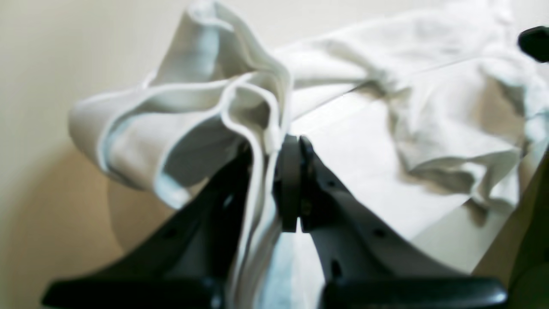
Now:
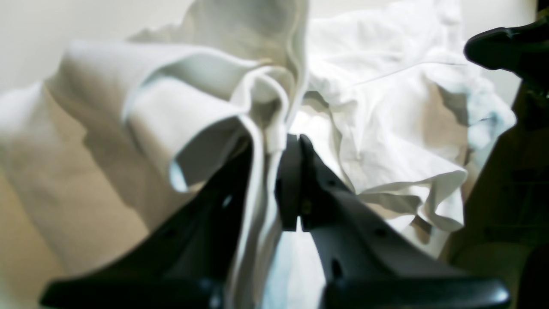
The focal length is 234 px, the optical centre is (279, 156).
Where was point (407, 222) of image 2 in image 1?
[460, 203]
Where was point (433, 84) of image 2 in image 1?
[490, 77]
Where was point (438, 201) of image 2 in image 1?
[493, 183]
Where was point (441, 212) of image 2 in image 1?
[497, 194]
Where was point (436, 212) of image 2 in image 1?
[492, 194]
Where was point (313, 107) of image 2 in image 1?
[372, 94]
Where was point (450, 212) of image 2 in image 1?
[505, 194]
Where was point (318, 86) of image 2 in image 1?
[378, 76]
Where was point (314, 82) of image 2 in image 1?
[373, 72]
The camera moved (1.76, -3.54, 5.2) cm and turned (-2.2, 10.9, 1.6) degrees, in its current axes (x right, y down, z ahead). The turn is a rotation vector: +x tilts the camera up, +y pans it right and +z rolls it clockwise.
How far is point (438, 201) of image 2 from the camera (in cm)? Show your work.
Match in image 1: (493, 183)
Lens distortion: small
Corrected for the turn = (493, 183) rotated by (2.2, -10.9, -1.6) degrees = (423, 166)
Shift in y = 166 − 201 = -35 px
Pixels from centre = 166 − 156 = 10 px
Depth = (focal length × move down − pixels from centre × move ahead) / shift = (234 × (-3.54) − 10 × 5.2) / (-35) = (-828.36 − 52) / (-35) = -880.36 / (-35) = 25.2 cm
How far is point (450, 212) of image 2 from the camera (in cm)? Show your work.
Match in image 1: (505, 194)
Lens distortion: small
Corrected for the turn = (505, 194) rotated by (2.2, -10.9, -1.6) degrees = (431, 175)
Shift in y = 175 − 212 = -37 px
Pixels from centre = 175 − 156 = 19 px
Depth = (focal length × move down − pixels from centre × move ahead) / shift = (234 × (-3.54) − 19 × 5.2) / (-37) = (-828.36 − 98.8) / (-37) = -927.16 / (-37) = 25.1 cm
